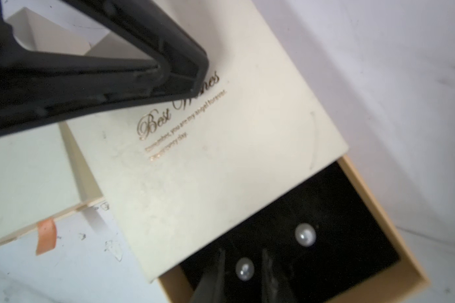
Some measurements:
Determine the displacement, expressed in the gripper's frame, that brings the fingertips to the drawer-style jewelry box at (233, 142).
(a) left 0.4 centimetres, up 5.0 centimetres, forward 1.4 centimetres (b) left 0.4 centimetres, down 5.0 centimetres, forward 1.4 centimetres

a

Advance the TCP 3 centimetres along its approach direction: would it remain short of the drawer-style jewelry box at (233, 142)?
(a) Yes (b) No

b

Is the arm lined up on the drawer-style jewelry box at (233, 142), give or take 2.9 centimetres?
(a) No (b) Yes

a

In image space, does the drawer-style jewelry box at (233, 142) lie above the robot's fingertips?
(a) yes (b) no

a

